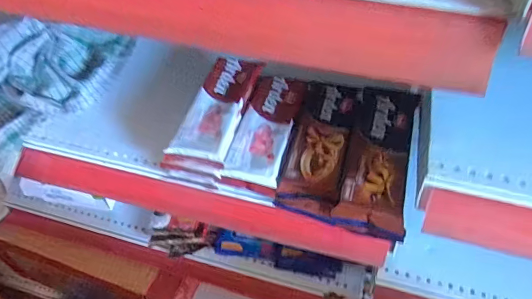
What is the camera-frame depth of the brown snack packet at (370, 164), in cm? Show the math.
Edge pixels: (384, 88), (367, 233)
True span parallel to the image plane: about 15.1 cm
Apparent span = sqrt((384 - 367)^2 + (233 - 88)^2) = 146 px
Focal length: about 400 px
Distance from the camera = focal length * true span / apparent span = 400 * 15.1 / 146 = 41.4 cm
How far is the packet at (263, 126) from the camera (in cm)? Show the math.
Edge pixels: (279, 76), (245, 187)
True span parallel to the image plane: about 13.1 cm
Apparent span = sqrt((279 - 245)^2 + (187 - 76)^2) = 116 px
Distance from the camera = focal length * true span / apparent span = 400 * 13.1 / 116 = 45.2 cm
